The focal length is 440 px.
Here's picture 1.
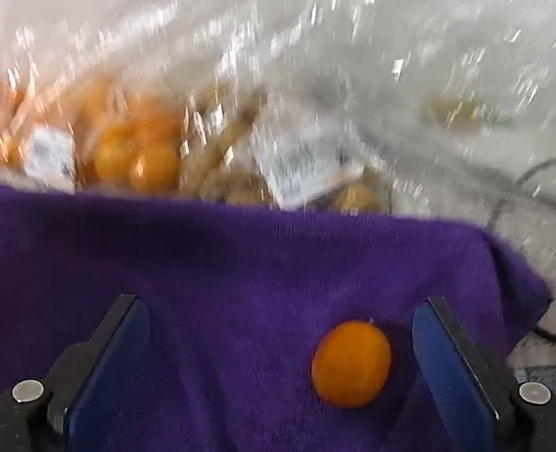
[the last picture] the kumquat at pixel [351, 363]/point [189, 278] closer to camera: kumquat at pixel [351, 363]
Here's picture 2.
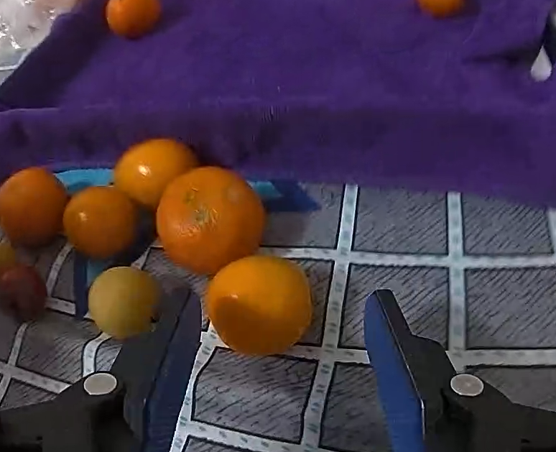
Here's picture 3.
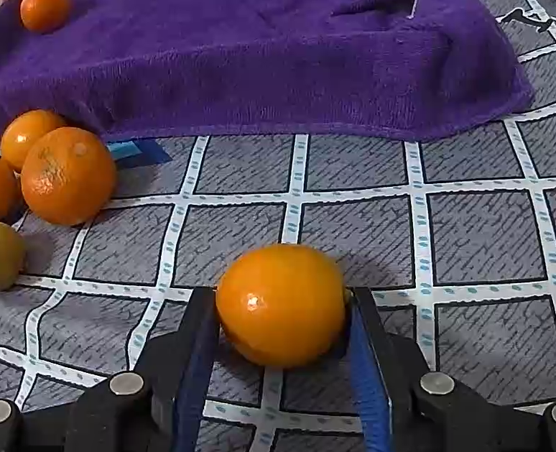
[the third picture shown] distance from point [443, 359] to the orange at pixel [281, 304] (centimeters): 5
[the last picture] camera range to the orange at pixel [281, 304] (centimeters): 10
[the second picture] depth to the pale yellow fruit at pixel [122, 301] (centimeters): 15
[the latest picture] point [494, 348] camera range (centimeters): 11
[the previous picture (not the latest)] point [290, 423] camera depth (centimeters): 13
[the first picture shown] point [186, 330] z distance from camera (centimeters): 21
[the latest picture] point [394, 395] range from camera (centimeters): 8
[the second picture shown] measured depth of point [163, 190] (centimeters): 18
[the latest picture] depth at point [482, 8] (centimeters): 15
